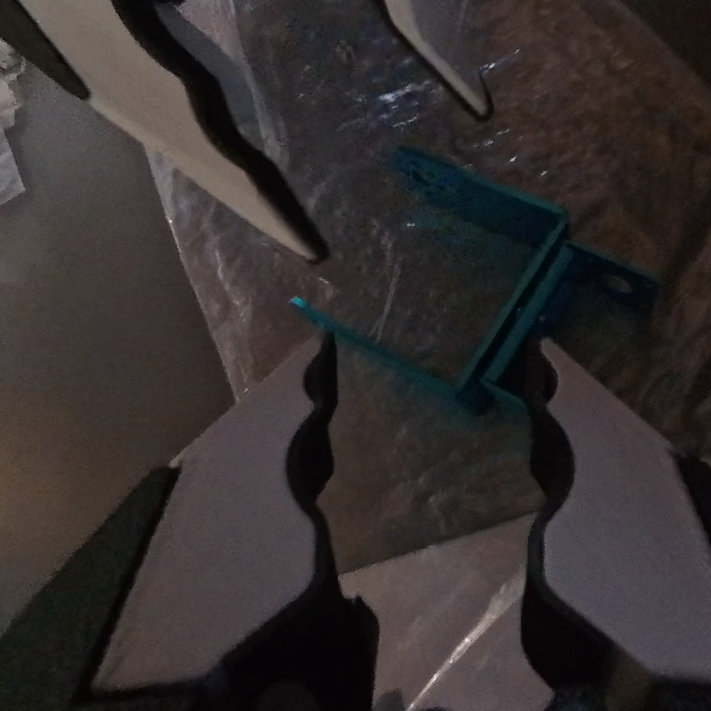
Who's farther from the camera here, the spot at pixel [490, 335] or the spot at pixel [94, 487]?
Answer: spot at pixel [94, 487]
which of the spot at pixel [557, 469] and the spot at pixel [377, 505] does the camera see from farther away
Answer: spot at pixel [377, 505]
Give me the range from the camera to the spot at pixel [231, 623]. (in mm) Digits only.
Answer: 68
Depth check: which is nearer the camera, the spot at pixel [84, 75] or the spot at pixel [94, 375]?
Answer: spot at pixel [84, 75]
what is distance between the spot at pixel [557, 469] and the spot at pixel [231, 623]
(in mm) Digits only.
Answer: 60
